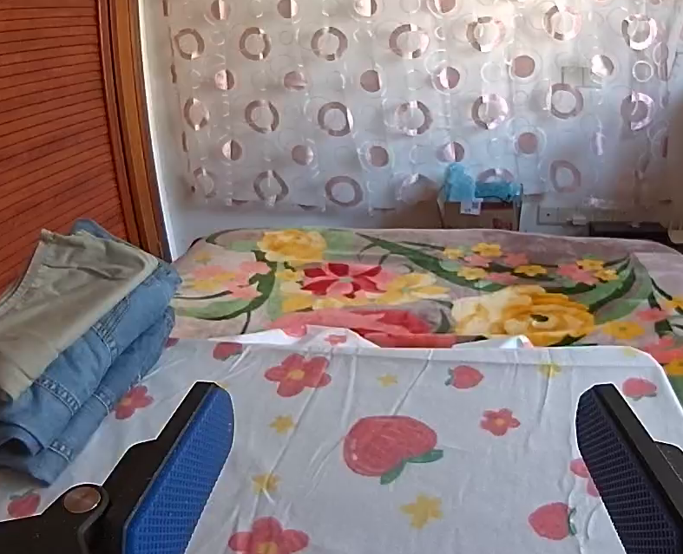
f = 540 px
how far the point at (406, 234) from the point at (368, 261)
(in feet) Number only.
0.7
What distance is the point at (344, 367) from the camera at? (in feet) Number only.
1.7
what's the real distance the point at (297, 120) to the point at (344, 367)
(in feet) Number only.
5.7
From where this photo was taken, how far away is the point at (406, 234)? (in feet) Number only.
4.9
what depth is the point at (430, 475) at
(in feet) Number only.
1.2
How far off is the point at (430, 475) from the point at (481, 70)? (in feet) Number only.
5.9
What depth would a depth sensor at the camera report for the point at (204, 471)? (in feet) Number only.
0.3
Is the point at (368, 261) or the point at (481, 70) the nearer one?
point at (368, 261)
